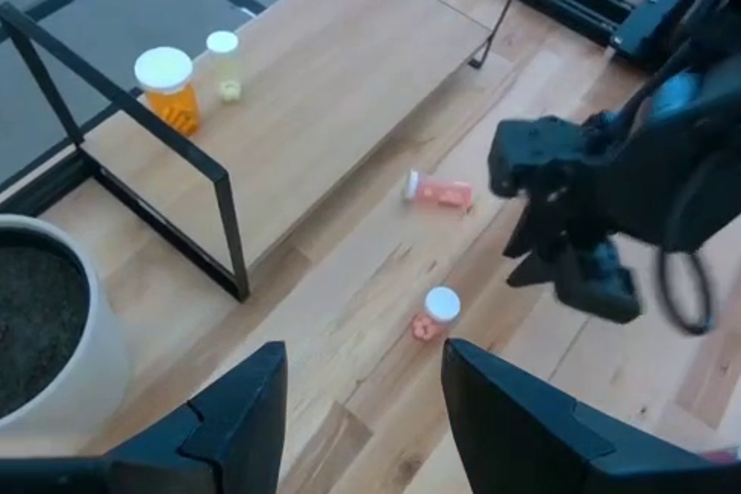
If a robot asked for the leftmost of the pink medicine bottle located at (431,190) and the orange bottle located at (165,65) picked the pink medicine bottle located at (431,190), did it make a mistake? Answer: Yes.
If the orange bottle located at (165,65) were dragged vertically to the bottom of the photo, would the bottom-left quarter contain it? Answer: Yes.
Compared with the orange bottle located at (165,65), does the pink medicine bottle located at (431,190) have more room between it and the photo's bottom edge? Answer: No.
